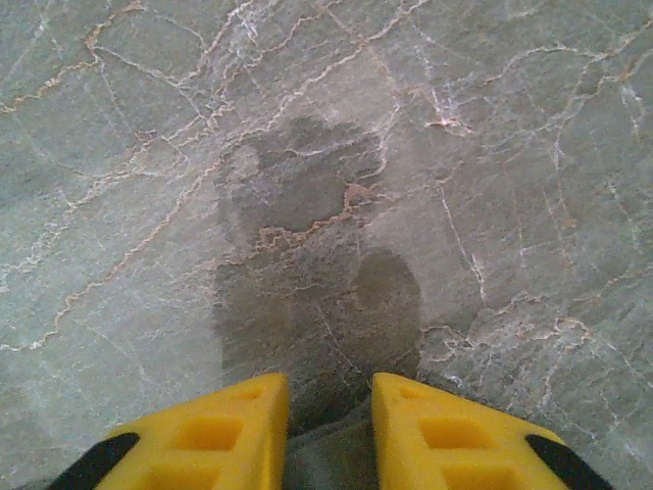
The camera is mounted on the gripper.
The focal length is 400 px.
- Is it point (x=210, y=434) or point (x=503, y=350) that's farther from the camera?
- point (x=503, y=350)
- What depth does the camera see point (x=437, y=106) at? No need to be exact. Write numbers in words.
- nine centimetres
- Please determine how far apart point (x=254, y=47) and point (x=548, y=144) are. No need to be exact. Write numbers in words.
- seven centimetres
